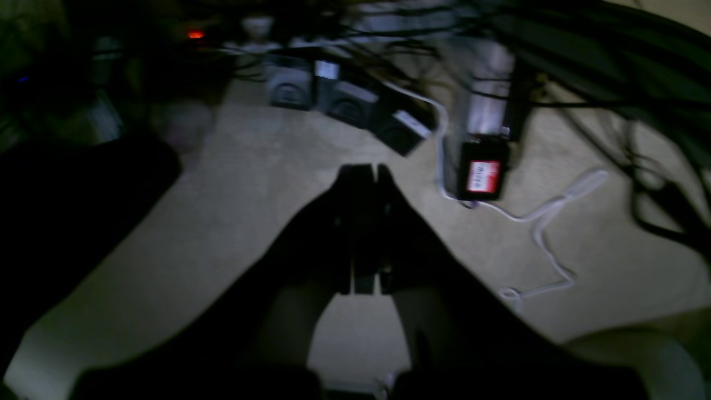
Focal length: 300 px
Prompt: Depth estimate for the surface at (592, 327), please. Tell me briefly.
Response: Around 0.74 m.

